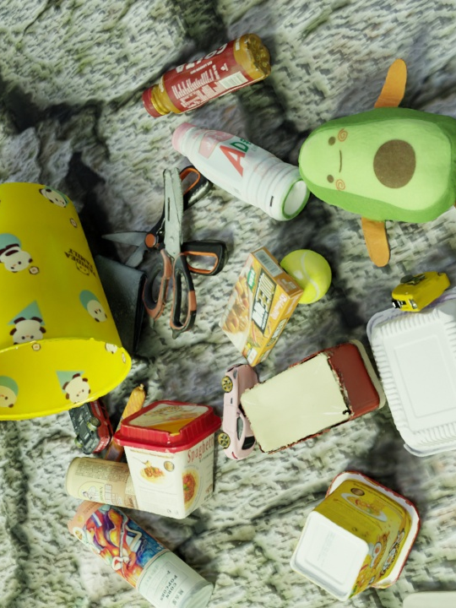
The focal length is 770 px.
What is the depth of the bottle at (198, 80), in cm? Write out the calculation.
Edge pixels: (145, 109), (268, 49)
Actual size ≈ 17.4 cm
Size in pixels = √((268 − 145)² + (109 − 49)²) = 137 px
Distance = focal length × actual size / size in pixels = 770 × 17.4 / 137 = 97.8 cm
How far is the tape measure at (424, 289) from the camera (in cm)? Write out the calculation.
Edge pixels: (391, 297), (450, 284)
Actual size ≈ 6.6 cm
Size in pixels = √((450 − 391)² + (297 − 284)²) = 60 px
Distance = focal length × actual size / size in pixels = 770 × 6.6 / 60 = 84.7 cm
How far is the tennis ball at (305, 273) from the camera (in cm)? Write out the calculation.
Edge pixels: (294, 250), (318, 301)
Actual size ≈ 6.7 cm
Size in pixels = √((318 − 294)² + (301 − 250)²) = 56 px
Distance = focal length × actual size / size in pixels = 770 × 6.7 / 56 = 92.1 cm
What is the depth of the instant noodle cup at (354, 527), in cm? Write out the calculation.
Edge pixels: (386, 487), (328, 592)
Actual size ≈ 13.6 cm
Size in pixels = √((386 − 328)² + (592 − 487)²) = 120 px
Distance = focal length × actual size / size in pixels = 770 × 13.6 / 120 = 87.3 cm
